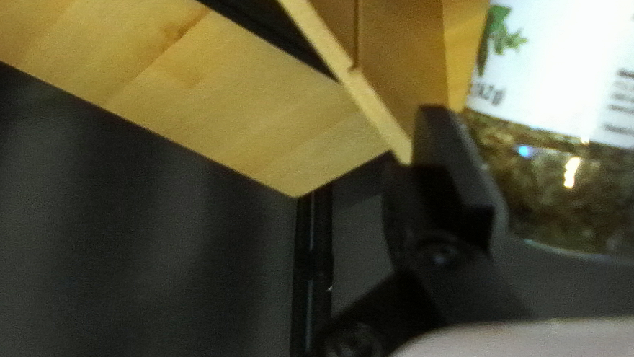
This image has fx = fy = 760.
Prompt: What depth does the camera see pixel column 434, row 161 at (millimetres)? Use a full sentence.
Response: Pixel column 434, row 161 appears at a camera distance of 156 millimetres.

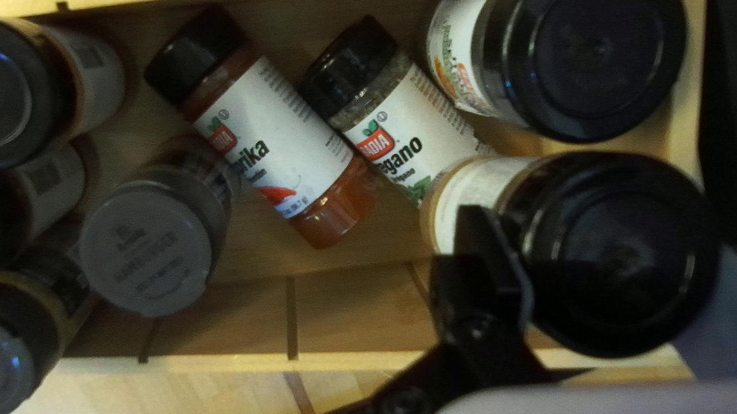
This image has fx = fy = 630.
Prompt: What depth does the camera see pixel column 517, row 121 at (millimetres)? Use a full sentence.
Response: Pixel column 517, row 121 appears at a camera distance of 202 millimetres.

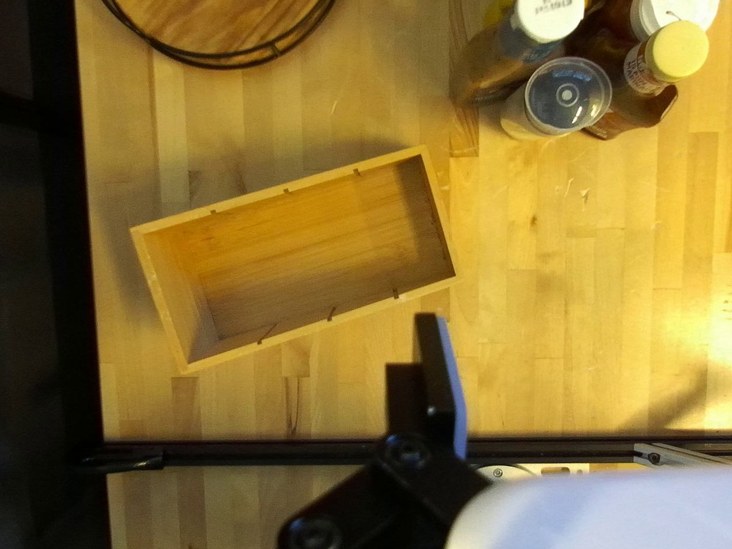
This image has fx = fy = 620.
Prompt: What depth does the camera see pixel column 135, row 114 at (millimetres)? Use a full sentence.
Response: Pixel column 135, row 114 appears at a camera distance of 601 millimetres.

